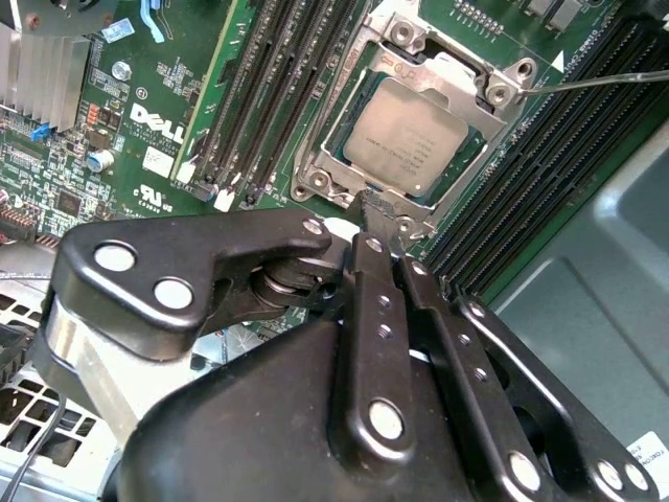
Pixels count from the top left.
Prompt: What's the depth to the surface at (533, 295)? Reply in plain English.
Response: From the lens, the surface at (533, 295) is about 20.0 centimeters away.

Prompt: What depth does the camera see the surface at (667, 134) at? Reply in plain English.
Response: The surface at (667, 134) is at a depth of 17.3 centimeters.

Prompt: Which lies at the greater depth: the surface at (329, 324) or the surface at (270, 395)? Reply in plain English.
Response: Checking the surface at (329, 324) against the surface at (270, 395), the farther from the camera turns out to be the surface at (329, 324).

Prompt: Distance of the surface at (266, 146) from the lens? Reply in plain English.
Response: The distance from the camera to the surface at (266, 146) is 18.7 centimeters.

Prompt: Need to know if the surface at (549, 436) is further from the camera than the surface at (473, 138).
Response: No

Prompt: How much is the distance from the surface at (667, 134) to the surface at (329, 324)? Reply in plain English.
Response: From the surface at (667, 134) to the surface at (329, 324) it is 17.7 centimeters.

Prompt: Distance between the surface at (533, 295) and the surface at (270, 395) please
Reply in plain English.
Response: The distance separating the surface at (533, 295) and the surface at (270, 395) is roughly 17.2 centimeters.

